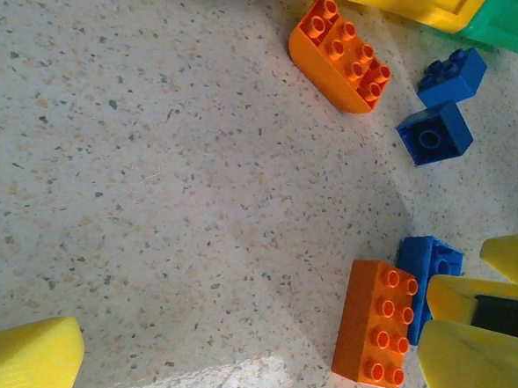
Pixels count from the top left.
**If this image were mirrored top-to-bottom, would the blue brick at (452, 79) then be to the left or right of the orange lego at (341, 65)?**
right

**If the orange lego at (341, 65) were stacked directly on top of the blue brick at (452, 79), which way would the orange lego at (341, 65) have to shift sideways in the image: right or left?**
right

